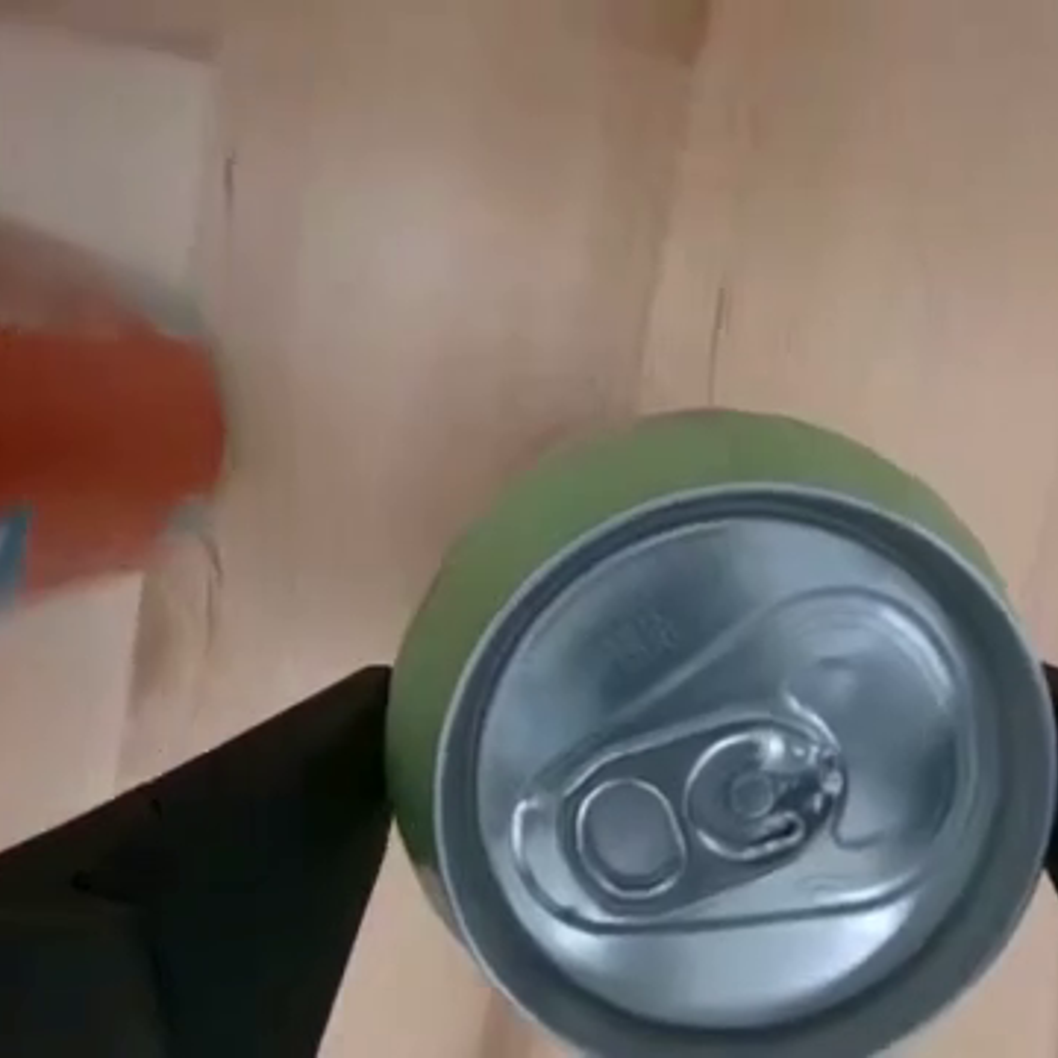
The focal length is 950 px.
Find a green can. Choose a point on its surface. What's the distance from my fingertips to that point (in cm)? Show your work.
Where the fingertips would meet: at (718, 694), depth ≈ 10.9 cm
Green can: at (727, 736), depth ≈ 8.4 cm
Forward = object depth − fingertip depth = 8.4 − 10.9 = -2.5 cm
Right of the fingertips ≈ -0.2 cm
Down from the fingertips ≈ -0.1 cm
Straight-line distance = √(forward² + right² + down²) = √((-2.5)² + (-0.2)² + (-0.1)²) = 2.5 cm
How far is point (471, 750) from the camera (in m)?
0.08
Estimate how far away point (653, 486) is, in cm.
8.2
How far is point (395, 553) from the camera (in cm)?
19.7
